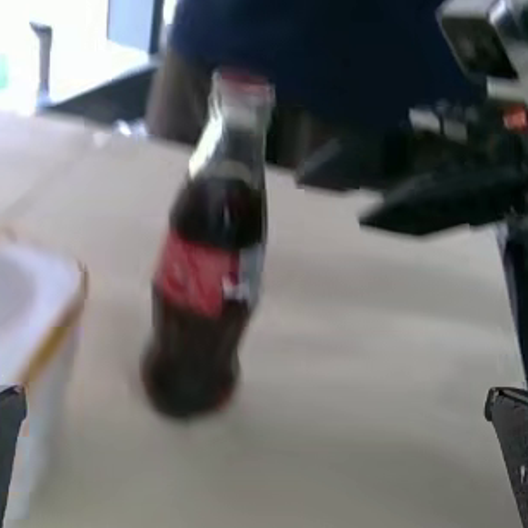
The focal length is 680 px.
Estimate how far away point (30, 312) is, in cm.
26.5
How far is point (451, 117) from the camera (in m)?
0.352
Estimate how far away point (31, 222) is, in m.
0.530
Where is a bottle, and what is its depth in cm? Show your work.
Location: (207, 277)
Edges: (173, 417), (258, 80)
Size in the image = sqrt((258 - 173)**2 + (417 - 80)**2) = 348 px
Physical size ~ 17.4 cm
Distance = focal length * physical size / size in the image = 680 * 17.4 / 348 = 34.0 cm
